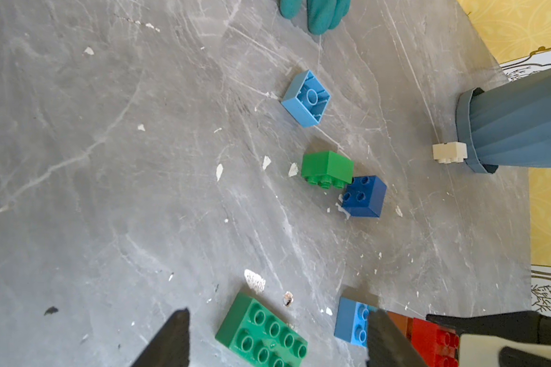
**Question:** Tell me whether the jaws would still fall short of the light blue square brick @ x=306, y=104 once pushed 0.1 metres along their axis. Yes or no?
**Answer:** Yes.

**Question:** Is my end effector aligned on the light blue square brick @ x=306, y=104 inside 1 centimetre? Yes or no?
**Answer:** No.

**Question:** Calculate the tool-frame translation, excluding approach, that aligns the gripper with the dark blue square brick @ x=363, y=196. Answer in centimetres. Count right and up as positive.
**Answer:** +8.2, -8.0

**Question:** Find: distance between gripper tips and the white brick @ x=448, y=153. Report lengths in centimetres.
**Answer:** 40.7

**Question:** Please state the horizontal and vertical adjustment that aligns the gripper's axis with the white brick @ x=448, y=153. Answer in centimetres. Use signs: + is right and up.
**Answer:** +23.5, -10.9

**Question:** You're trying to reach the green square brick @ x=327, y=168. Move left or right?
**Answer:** right

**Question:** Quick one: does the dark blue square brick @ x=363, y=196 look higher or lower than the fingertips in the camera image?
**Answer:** Higher.

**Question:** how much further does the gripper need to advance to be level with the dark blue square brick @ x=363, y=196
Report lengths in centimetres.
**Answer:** 17.8

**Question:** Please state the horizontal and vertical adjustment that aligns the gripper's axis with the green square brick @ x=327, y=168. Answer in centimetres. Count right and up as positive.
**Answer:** +4.3, -4.2

